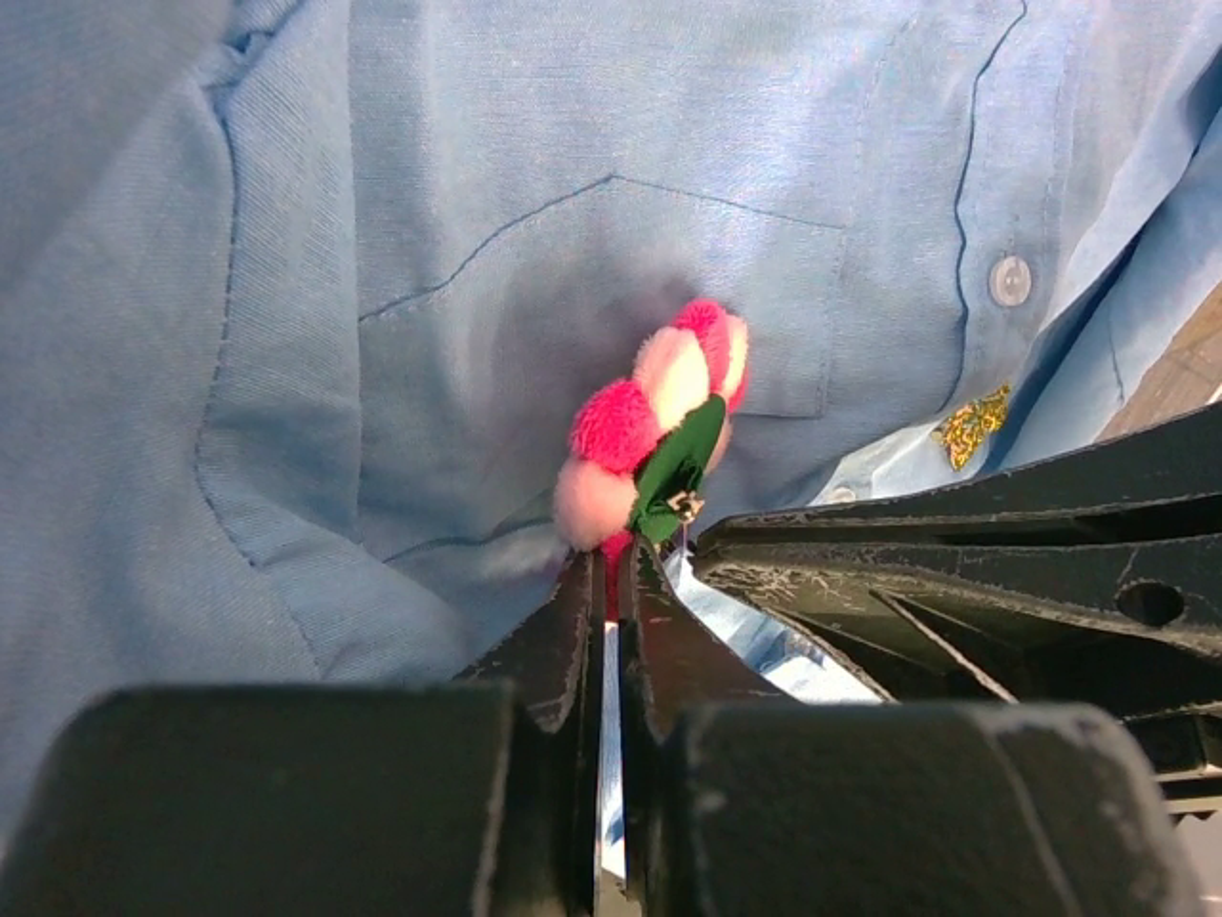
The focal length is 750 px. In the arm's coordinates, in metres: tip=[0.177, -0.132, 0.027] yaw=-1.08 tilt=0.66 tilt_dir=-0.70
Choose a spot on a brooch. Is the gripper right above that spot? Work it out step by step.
Brooch: at (655, 430)
Spot straight below the gripper: (554, 498)
Gap right in the picture ≈ 0.012 m
Gap up in the picture ≈ 0.023 m
Picture right, in the arm's axes = (cos(yaw), sin(yaw)) = (cos(-1.08), sin(-1.08)) = (0.471, -0.882)
Picture up, in the arm's axes = (-sin(yaw), cos(yaw)) = (0.882, 0.471)
Move = gap right × picture right + gap up × picture up = 0.012 × (0.471, -0.882) + 0.023 × (0.882, 0.471) = (0.026, 0.000) m
Goal = tip + move = (0.177, -0.132) + (0.026, 0.000) = (0.203, -0.132) m
Length of the move = √(0.026² + 0.000²) = 0.026 m
Lined up (within 0.02 m)? 0.026 ≥ 0.02, so no
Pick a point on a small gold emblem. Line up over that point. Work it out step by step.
Small gold emblem: at (972, 425)
Spot straight below the gripper: (554, 498)
Gap right in the picture ≈ 0.166 m
Gap up in the picture ≈ -0.046 m (as if seen from straight overhead; perspective puts the point's pixel above the landing spot)
Picture right, in the arm's axes = (cos(yaw), sin(yaw)) = (cos(-1.08), sin(-1.08)) = (0.471, -0.882)
Picture up, in the arm's axes = (-sin(yaw), cos(yaw)) = (0.882, 0.471)
Move = gap right × picture right + gap up × picture up = 0.166 × (0.471, -0.882) + (-0.046) × (0.882, 0.471) = (0.038, -0.168) m
Goal = tip + move = (0.177, -0.132) + (0.038, -0.168) = (0.215, -0.300) m
Length of the move = √(0.038² + (-0.168)²) = 0.172 m
Lined up before moving (within 0.02 m)? 0.172 ≥ 0.02, so no
